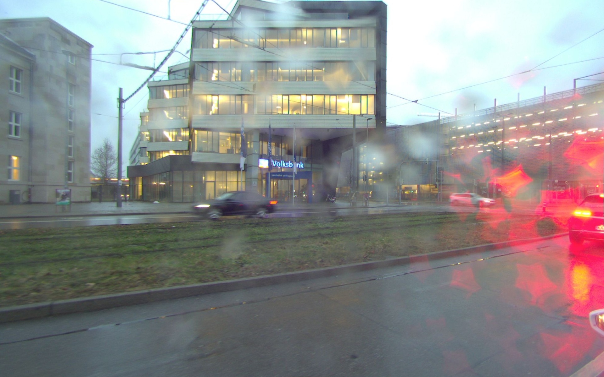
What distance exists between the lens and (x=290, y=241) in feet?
27.1

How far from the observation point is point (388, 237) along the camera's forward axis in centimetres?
878

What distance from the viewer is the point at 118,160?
2393cm

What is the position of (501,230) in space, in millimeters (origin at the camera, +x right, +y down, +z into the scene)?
(6899, 1346, 10833)

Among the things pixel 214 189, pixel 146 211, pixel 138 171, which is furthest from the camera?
pixel 138 171

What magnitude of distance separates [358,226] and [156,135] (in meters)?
52.3

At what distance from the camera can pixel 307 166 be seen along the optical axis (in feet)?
141

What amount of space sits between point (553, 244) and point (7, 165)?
116 ft

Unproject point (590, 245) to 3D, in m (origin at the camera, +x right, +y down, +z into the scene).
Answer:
(8.05, 1.48, 8.71)

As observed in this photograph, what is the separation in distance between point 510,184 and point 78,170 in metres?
86.4

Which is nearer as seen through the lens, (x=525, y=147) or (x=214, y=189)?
(x=214, y=189)

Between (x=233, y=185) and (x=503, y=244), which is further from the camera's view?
(x=233, y=185)

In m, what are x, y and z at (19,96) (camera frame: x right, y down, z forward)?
(-23.85, -7.54, 25.89)

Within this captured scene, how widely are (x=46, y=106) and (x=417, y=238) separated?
1272 inches

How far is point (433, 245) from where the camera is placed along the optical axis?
7706mm

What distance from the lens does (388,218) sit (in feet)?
49.5

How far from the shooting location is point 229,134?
37052 mm

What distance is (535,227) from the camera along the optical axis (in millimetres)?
11896

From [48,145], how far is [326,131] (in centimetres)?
2774

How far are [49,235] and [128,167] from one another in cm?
4963

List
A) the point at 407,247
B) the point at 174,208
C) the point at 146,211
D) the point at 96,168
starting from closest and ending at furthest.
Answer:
1. the point at 407,247
2. the point at 146,211
3. the point at 174,208
4. the point at 96,168

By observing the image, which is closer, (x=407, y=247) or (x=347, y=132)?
(x=407, y=247)

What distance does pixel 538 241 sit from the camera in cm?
943
